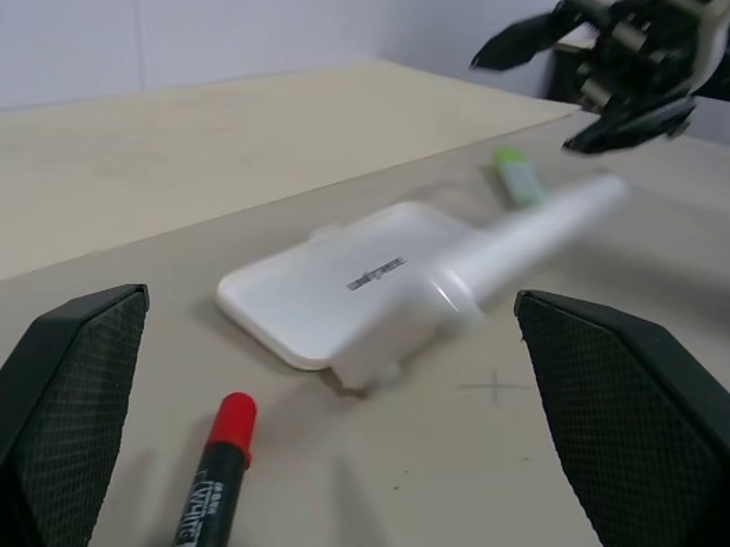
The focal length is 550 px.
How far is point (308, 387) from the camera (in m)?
0.258
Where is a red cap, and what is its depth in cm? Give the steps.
Position in the image: (234, 421)
Edge pixels: (215, 419), (252, 432)
Apparent span = √((252 - 215)² + (432 - 419)²) = 39 px
True span ≈ 1.6 cm
Depth = focal length · true span / apparent span = 550 · 1.6 / 39 = 22.6 cm
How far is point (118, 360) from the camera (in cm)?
8.8
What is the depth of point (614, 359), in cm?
7.3
